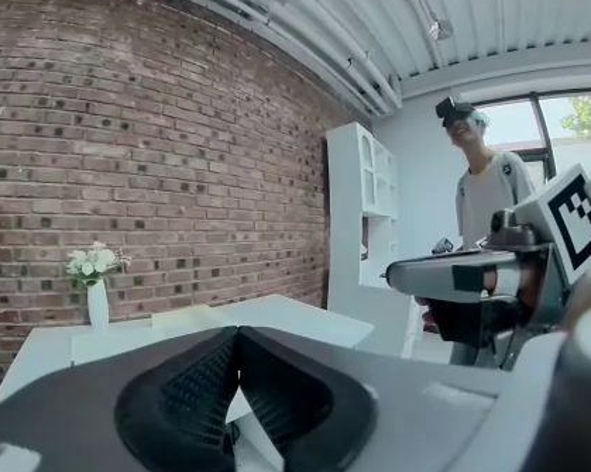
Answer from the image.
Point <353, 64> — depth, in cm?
~161.2 cm

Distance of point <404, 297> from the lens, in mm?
~1323 mm

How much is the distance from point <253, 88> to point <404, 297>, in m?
~1.616 m

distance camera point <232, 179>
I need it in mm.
~1043 mm

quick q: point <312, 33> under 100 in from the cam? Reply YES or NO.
YES

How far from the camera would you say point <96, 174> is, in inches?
~21.8 in

